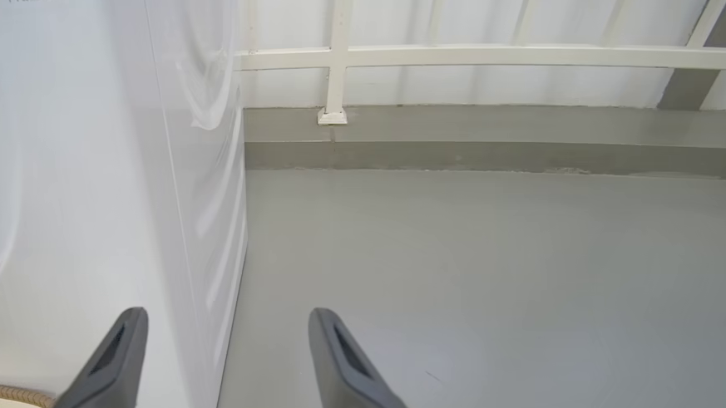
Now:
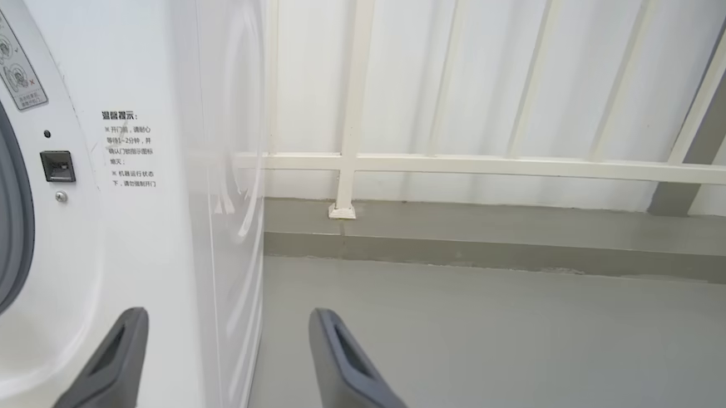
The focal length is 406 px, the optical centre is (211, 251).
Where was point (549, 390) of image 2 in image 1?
[551, 291]
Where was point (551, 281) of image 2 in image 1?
[555, 181]
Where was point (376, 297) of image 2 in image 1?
[369, 205]
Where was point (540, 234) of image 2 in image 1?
[546, 132]
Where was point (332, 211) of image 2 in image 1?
[321, 117]
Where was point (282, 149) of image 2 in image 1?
[265, 48]
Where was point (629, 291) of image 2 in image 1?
[637, 188]
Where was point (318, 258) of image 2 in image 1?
[308, 169]
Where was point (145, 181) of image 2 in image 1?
out of view
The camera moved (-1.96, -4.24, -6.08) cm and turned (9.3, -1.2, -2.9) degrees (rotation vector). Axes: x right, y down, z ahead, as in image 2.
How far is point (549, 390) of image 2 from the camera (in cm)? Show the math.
In image 1: (551, 291)
Lens distortion: too large to triangulate
Depth by eye ~ 62.1 cm
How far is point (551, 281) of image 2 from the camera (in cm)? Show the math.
In image 1: (555, 181)
Lens distortion: too large to triangulate
Depth by eye ~ 86.9 cm
